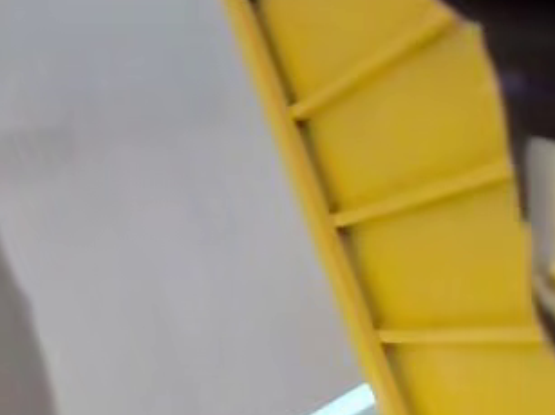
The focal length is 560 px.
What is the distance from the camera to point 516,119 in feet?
0.273

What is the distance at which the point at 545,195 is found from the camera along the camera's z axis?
87 mm

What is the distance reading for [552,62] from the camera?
0.230ft

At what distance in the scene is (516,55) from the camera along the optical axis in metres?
0.073
